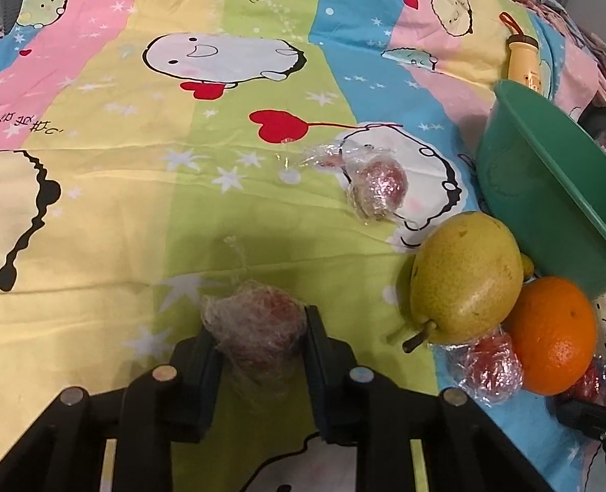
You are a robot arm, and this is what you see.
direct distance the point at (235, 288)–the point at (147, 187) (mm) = 75
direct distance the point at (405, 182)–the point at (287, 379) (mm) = 120
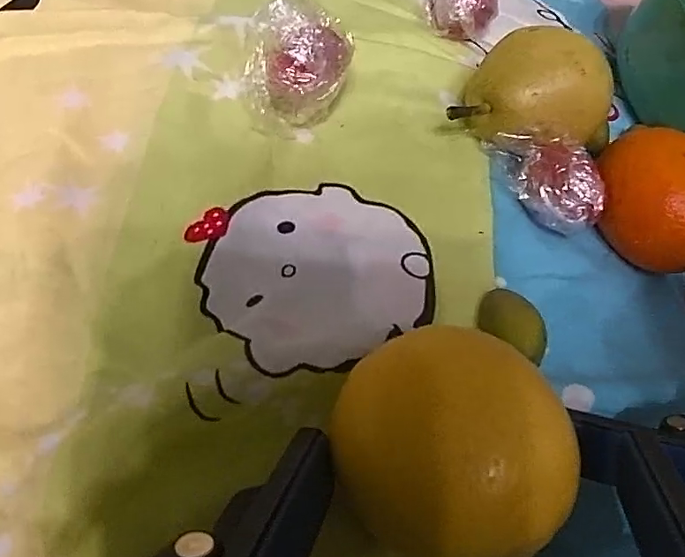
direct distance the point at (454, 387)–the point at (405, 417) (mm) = 11
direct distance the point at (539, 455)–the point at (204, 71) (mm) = 165
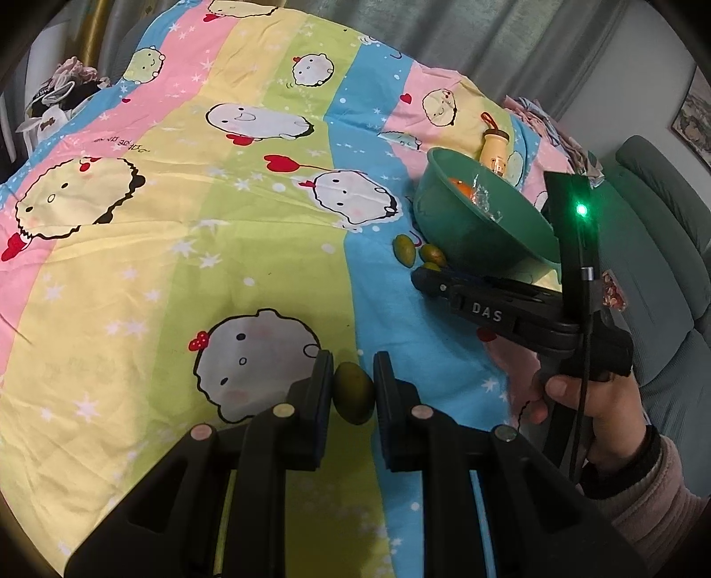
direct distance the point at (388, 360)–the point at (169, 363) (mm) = 111
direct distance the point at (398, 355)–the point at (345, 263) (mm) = 81
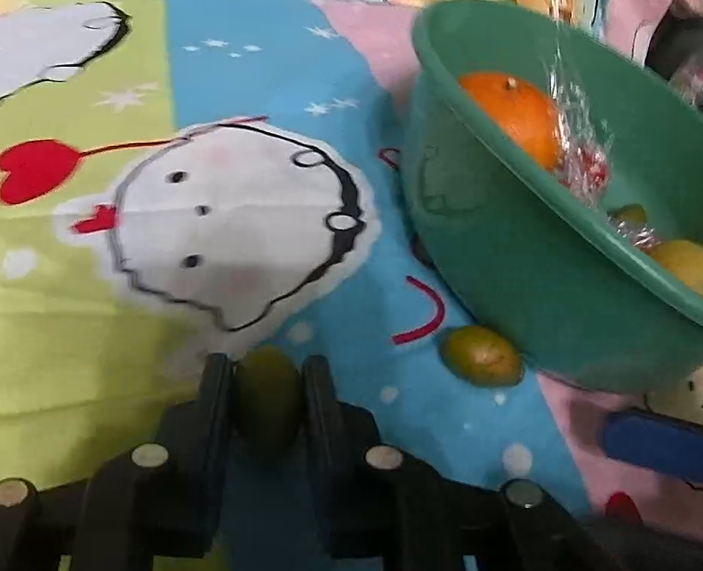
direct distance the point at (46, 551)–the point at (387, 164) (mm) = 195
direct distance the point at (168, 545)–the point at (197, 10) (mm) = 328
